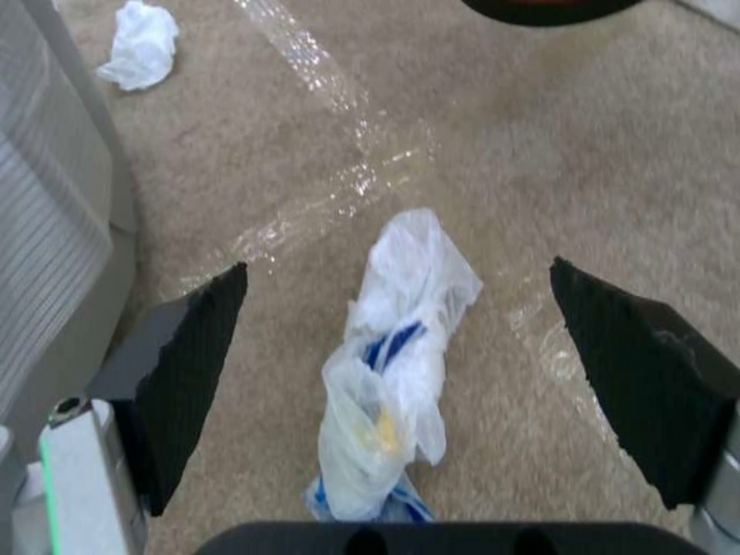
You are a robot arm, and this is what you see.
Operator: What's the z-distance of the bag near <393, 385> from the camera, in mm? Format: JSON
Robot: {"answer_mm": 177}
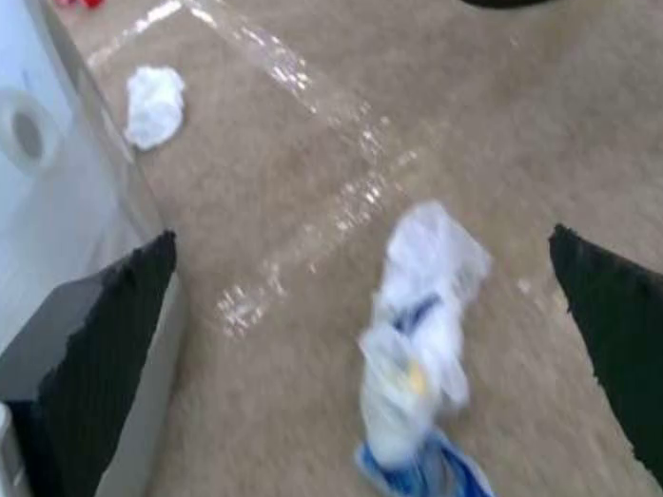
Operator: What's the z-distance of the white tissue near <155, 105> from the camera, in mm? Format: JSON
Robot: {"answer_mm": 571}
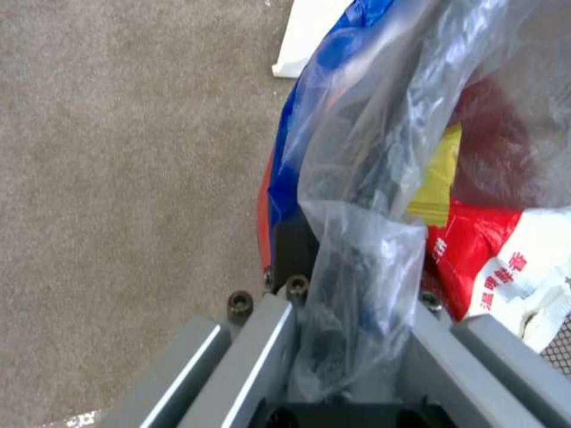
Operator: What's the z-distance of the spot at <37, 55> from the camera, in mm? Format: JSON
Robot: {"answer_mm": 393}
